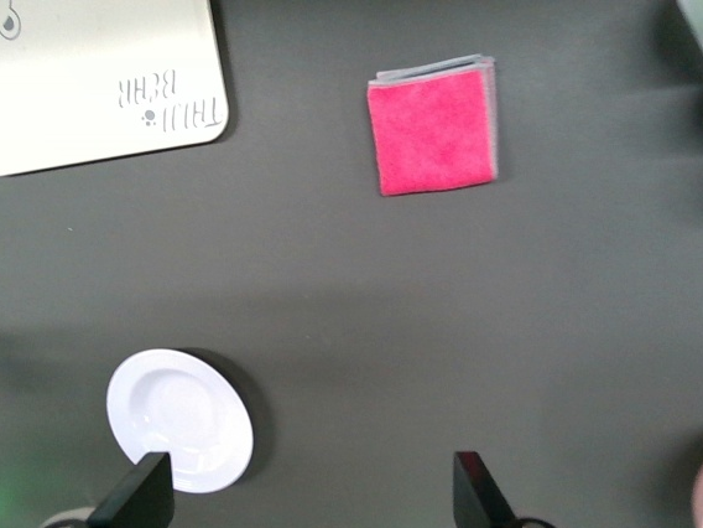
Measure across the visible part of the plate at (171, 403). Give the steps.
Actual size ≈ 22.1 cm
Opposite edges: (113, 376), (248, 462)
Size in pixels = sqrt((248 - 113)^2 + (462 - 376)^2) = 160 px
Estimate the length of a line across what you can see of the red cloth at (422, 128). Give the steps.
Actual size ≈ 12.3 cm
Opposite edges: (374, 136), (495, 118)
Size in pixels = sqrt((495 - 374)^2 + (136 - 118)^2) = 122 px
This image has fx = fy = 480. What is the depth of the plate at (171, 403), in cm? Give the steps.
Distance = focal length * actual size / size in pixels = 480 * 22.1 / 160 = 66.3 cm
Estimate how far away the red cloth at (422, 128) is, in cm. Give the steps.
Distance = focal length * actual size / size in pixels = 480 * 12.3 / 122 = 48.4 cm
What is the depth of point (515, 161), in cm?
48.9
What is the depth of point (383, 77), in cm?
49.3
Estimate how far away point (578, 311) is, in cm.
51.5
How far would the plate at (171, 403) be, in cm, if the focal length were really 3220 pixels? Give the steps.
Distance = focal length * actual size / size in pixels = 3220 * 22.1 / 160 = 444.8 cm
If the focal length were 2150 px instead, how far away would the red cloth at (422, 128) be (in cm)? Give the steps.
Distance = focal length * actual size / size in pixels = 2150 * 12.3 / 122 = 216.8 cm
